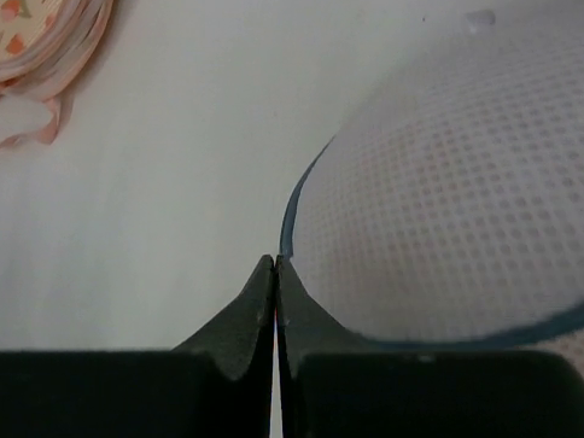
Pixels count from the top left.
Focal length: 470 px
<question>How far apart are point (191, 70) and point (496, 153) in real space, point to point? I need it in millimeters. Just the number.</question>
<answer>246</answer>
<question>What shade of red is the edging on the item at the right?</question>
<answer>The edging is blue, not red.</answer>
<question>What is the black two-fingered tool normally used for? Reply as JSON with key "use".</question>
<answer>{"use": "gripping objects"}</answer>
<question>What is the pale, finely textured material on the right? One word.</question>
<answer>Mesh</answer>
